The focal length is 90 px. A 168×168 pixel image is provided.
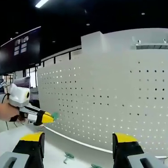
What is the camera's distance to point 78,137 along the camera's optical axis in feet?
1.24

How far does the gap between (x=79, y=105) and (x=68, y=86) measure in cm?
9.3

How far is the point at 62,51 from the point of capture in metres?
4.10

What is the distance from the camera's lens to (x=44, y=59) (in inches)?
189.52

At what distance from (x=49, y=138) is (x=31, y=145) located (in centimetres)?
42.6

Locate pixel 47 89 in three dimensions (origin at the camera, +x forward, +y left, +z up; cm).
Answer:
(46.7, 18.6, -2.6)

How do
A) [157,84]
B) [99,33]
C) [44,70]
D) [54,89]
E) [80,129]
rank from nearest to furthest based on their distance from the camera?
1. [157,84]
2. [80,129]
3. [54,89]
4. [44,70]
5. [99,33]

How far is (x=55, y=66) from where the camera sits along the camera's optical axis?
1.389 ft

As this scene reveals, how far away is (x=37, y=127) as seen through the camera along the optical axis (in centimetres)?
52.5

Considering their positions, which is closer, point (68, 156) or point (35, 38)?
point (68, 156)

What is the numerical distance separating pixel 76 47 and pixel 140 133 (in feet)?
12.55

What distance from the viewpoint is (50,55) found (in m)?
4.48

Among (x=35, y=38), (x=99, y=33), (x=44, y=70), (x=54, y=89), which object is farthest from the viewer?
(x=99, y=33)

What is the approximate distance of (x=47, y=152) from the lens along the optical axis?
29.9cm

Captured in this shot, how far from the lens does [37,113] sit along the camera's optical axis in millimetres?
284

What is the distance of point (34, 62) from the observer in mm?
632

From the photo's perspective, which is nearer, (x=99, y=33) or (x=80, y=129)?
(x=80, y=129)

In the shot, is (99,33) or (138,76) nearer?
(138,76)

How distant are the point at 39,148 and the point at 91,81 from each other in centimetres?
28.0

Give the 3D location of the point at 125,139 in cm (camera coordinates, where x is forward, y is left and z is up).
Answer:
(7.7, -4.3, -5.5)

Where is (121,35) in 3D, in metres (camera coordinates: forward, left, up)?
(2.441, -1.165, 1.492)

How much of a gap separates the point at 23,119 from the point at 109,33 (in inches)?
124.00

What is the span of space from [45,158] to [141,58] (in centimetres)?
47.6
